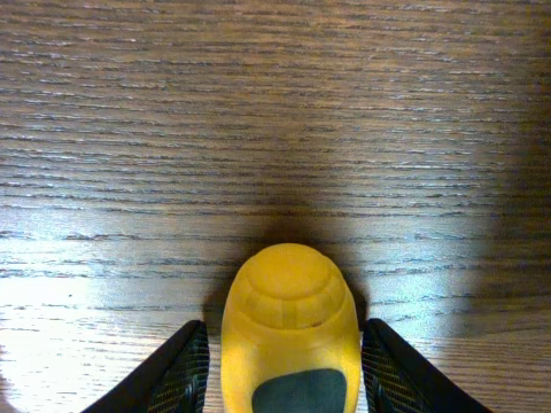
**Question:** Pick the farther one: point column 534, row 49 or point column 388, row 301.
**Answer:** point column 388, row 301

**Question:** Tell me the distance from the viewpoint to point column 222, row 199. [inches]
**Answer:** 3.4 inches

**Question:** So how far is point column 108, row 186 from point column 388, row 301? [inches]
**Answer:** 2.9 inches

